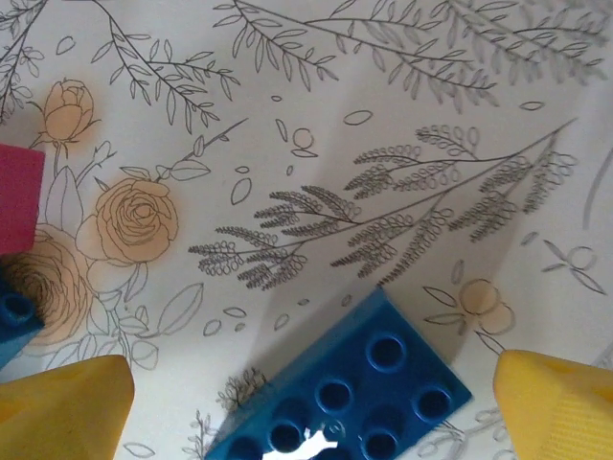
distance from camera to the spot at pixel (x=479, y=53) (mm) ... 102
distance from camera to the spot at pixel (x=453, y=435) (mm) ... 108
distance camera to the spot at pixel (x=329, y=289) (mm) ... 109
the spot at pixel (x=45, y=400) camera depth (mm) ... 69
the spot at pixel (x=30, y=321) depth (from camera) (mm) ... 114
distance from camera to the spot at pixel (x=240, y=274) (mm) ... 111
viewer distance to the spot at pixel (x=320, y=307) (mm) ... 110
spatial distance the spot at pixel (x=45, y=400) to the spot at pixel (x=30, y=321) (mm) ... 58
